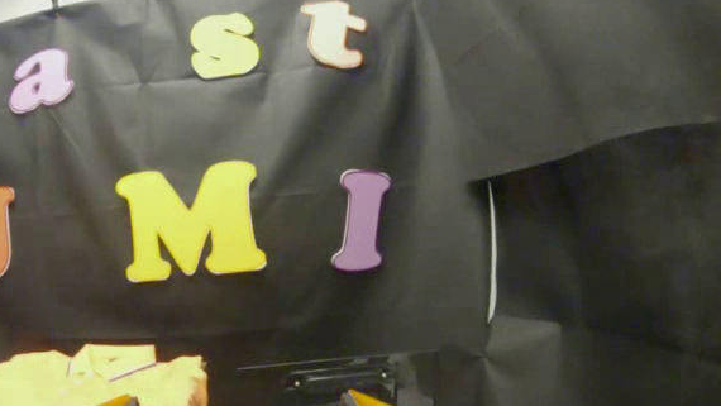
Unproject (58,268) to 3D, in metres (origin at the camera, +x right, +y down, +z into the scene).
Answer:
(-0.753, 0.176, 0.834)

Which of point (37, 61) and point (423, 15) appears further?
point (423, 15)

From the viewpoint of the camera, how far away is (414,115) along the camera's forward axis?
1131 mm

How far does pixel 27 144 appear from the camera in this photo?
0.85m

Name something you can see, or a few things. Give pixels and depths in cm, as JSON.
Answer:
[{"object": "folded yellow cloth garment", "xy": [80, 385], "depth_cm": 43.4}]

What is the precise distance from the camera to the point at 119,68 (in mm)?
948

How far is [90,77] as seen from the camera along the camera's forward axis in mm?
922

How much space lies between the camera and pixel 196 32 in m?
1.02

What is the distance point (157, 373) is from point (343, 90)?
900 mm

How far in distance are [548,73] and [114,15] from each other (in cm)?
116.3

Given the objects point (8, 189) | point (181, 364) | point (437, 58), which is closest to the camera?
point (181, 364)

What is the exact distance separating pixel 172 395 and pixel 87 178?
0.73 m

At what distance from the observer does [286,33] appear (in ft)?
3.56

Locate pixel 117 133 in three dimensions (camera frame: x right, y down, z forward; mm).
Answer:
(-604, -225, 918)

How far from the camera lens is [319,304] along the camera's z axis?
39.85 inches

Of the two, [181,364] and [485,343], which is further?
[485,343]

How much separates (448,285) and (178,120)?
851 mm

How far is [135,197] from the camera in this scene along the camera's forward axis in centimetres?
90.9
